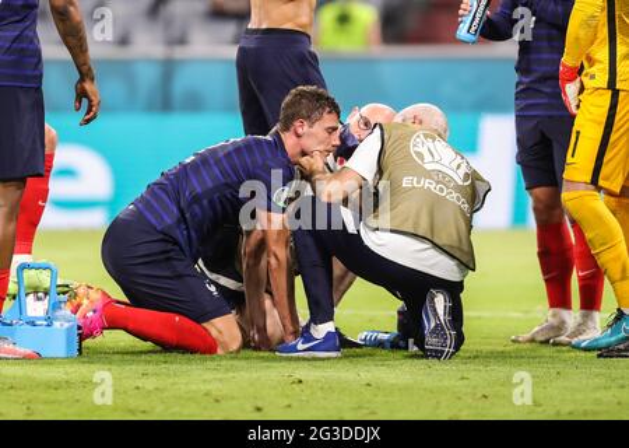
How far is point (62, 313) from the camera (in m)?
13.977
